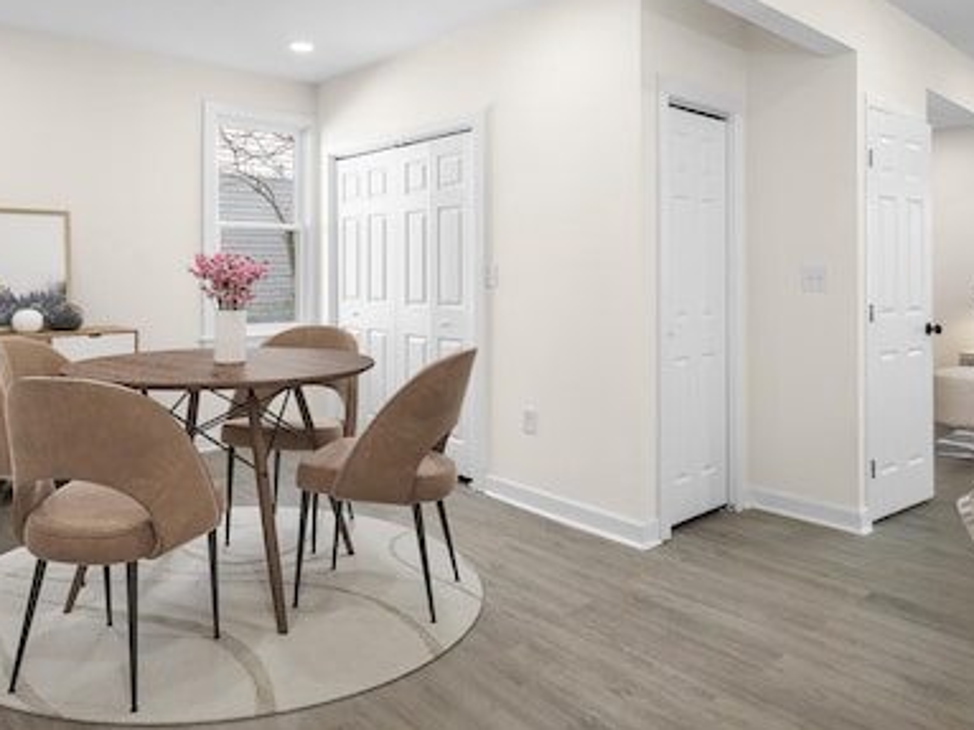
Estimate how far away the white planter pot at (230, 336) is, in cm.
282.2
